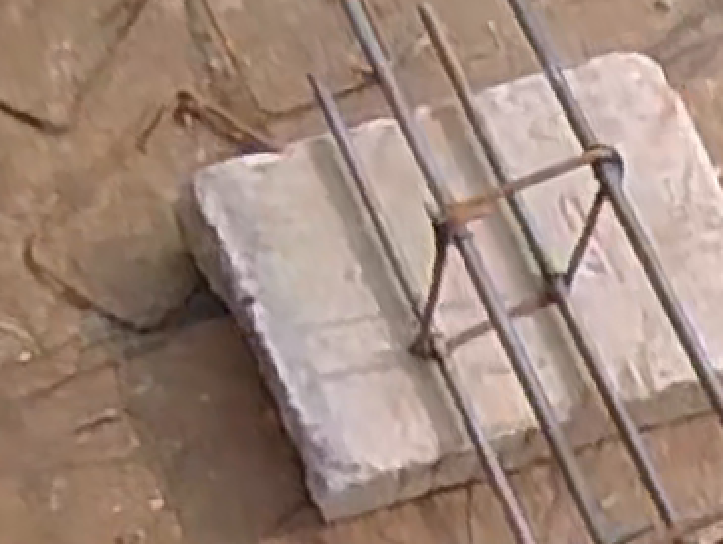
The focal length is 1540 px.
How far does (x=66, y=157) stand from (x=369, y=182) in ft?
0.64

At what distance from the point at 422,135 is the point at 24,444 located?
272 mm

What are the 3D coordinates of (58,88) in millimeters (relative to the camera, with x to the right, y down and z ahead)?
(-179, -108, 925)

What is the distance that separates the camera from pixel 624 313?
80.4 cm

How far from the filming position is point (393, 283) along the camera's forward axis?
0.81 m

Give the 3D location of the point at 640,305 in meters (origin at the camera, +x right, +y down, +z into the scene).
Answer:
(0.146, 0.018, 0.803)

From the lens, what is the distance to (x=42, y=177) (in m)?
0.90

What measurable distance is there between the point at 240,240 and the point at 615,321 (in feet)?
0.66

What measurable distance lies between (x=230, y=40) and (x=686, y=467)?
1.228ft

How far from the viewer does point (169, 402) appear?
33.41 inches

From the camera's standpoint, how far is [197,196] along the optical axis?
83.1 centimetres

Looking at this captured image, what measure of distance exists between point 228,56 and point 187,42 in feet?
0.09

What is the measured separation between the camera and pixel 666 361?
796 mm

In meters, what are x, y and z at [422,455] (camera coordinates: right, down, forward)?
(0.031, 0.093, 0.773)

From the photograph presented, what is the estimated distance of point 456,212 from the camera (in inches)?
26.24

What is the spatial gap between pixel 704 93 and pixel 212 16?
0.30m

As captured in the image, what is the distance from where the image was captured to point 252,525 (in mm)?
820

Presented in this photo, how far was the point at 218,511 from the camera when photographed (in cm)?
81.7
